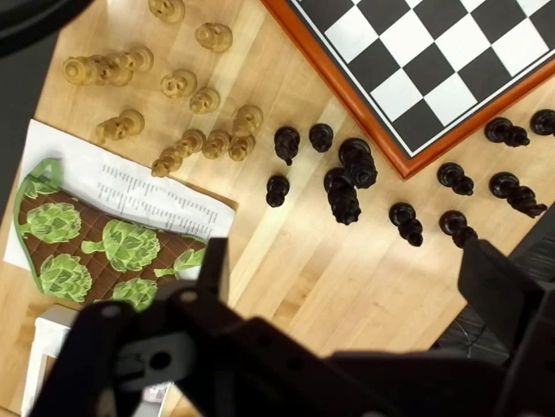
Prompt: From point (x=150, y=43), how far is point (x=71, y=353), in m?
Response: About 0.450 m.

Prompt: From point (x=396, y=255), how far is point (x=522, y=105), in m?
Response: About 0.219 m.

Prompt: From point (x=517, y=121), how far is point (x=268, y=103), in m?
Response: About 0.275 m.

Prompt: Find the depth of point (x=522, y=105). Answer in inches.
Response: About 18.4 in.

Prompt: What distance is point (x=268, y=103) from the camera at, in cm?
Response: About 48.5 cm.

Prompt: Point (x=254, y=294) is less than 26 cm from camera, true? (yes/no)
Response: No.

